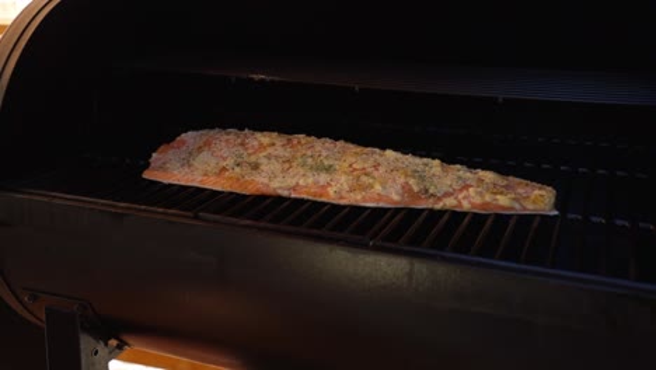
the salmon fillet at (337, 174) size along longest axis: 420 millimetres
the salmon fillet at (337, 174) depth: 1109 millimetres
